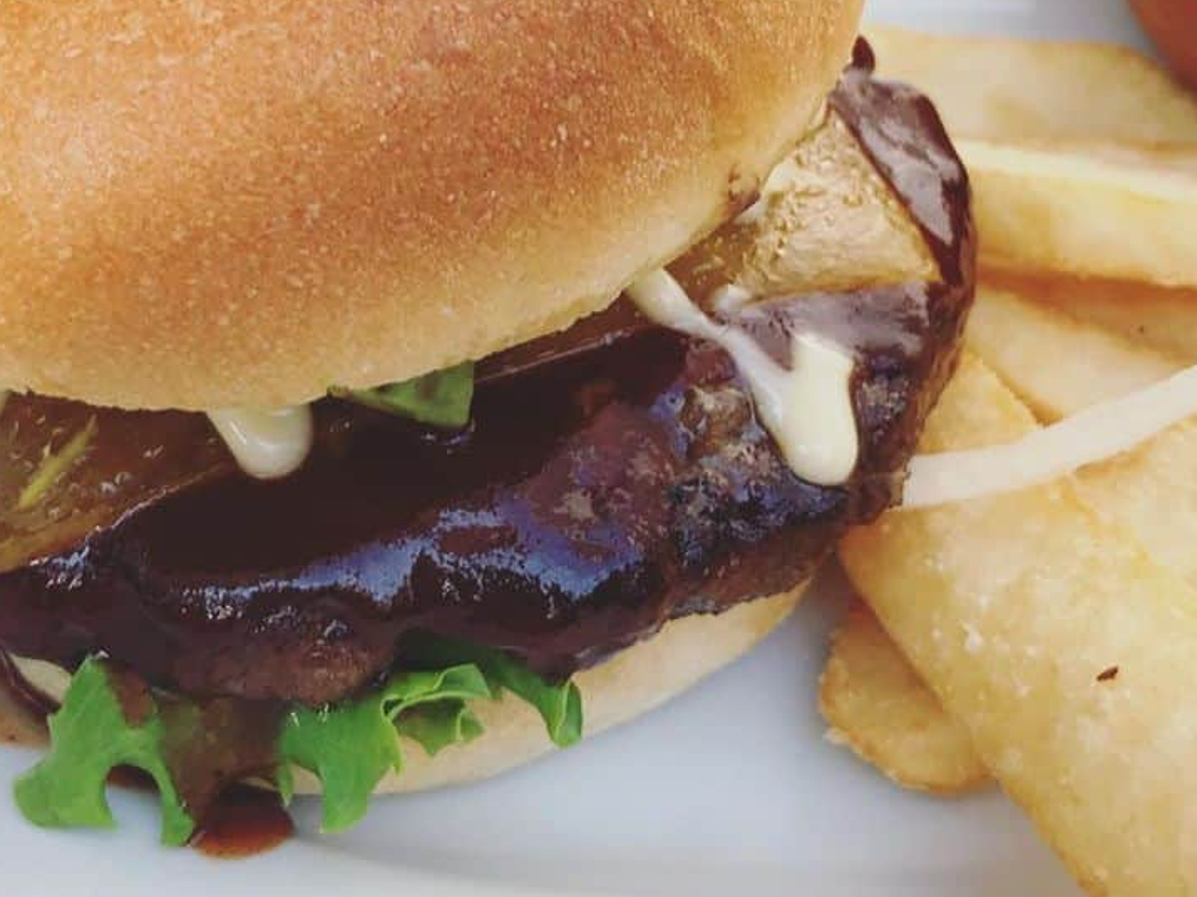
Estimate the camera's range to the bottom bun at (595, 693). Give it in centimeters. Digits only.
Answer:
27.7
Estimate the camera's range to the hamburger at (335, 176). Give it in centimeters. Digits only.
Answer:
24.1
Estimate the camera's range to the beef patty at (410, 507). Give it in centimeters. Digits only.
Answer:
26.0
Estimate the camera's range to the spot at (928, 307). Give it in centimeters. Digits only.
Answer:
27.7
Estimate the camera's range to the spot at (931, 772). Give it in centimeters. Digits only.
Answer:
26.7
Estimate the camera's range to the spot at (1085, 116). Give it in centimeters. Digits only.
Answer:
32.4
